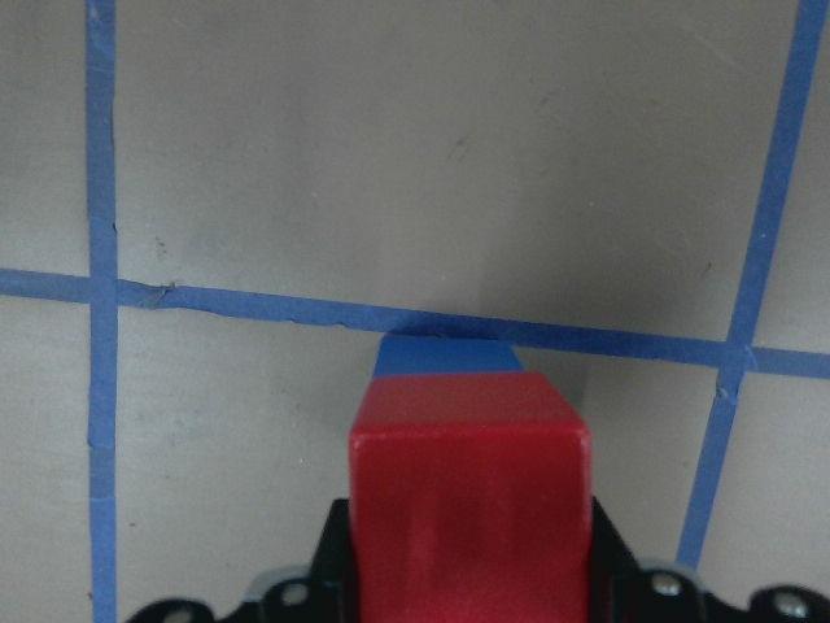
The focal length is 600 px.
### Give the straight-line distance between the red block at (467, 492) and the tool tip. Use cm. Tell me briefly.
Right now, the red block at (467, 492) is 3.3 centimetres from the gripper tips.

